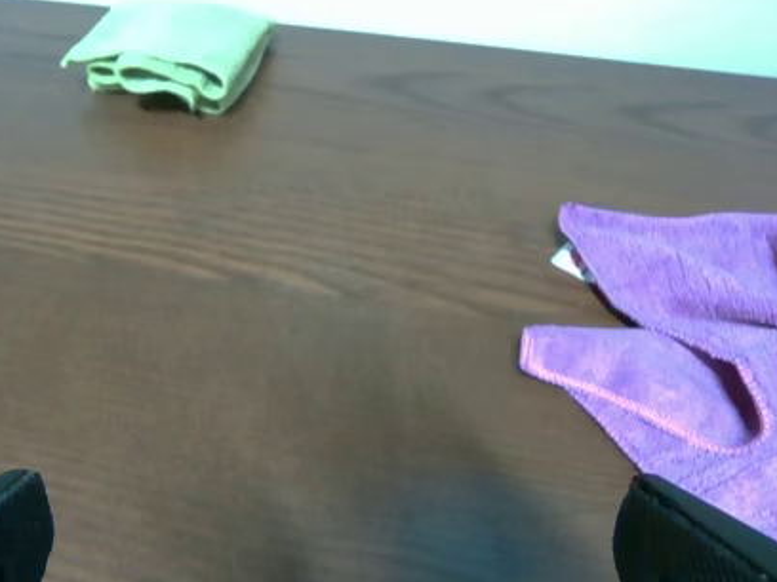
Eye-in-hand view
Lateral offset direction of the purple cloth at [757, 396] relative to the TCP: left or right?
Right
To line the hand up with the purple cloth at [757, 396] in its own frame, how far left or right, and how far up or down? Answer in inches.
7.3 inches right / 3.4 inches down
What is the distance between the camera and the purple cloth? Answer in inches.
10.4 inches
